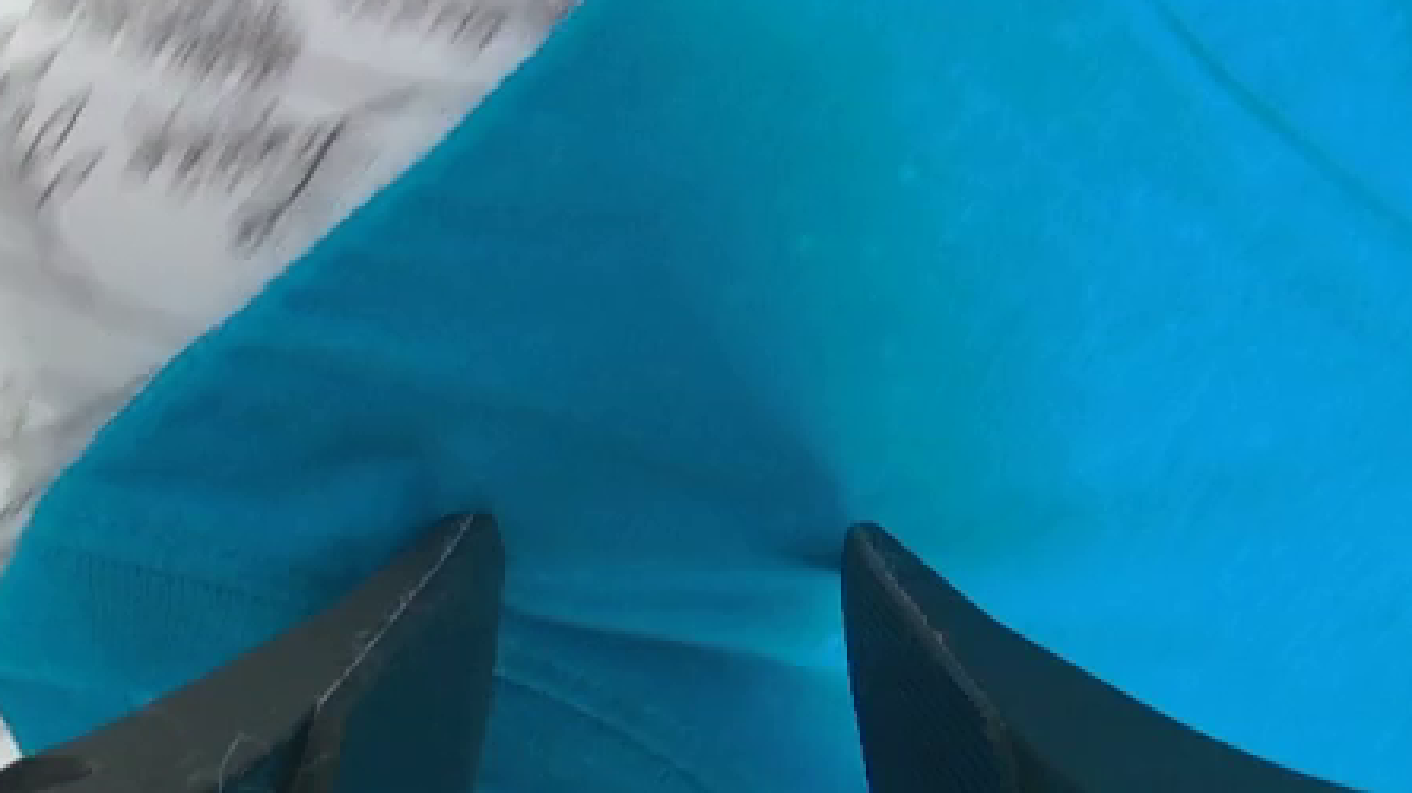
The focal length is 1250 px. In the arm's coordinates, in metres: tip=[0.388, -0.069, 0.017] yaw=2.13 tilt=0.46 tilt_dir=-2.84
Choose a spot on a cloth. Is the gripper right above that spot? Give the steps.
Cloth: pixel (1128, 163)
Spot straight below the gripper: (655, 532)
Error right in the picture ≈ 0.053 m
Error up in the picture ≈ 0.045 m
Picture right, in the arm's axes = (cos(yaw), sin(yaw)) = (cos(2.13), sin(2.13)) = (-0.531, 0.848)
Picture up, in the arm's axes = (-sin(yaw), cos(yaw)) = (-0.848, -0.531)
Move = error right * picture right + error up * picture up = 0.053 * (-0.531, 0.848) + 0.045 * (-0.848, -0.531) = (-0.066, 0.021) m
Goal = tip + move = (0.388, -0.069) + (-0.066, 0.021) = (0.322, -0.048) m
Distance to move = sqrt((-0.066)^2 + 0.021^2) = 0.069 m
Lined up (within 0.02 m)? 0.069 >= 0.02, so no
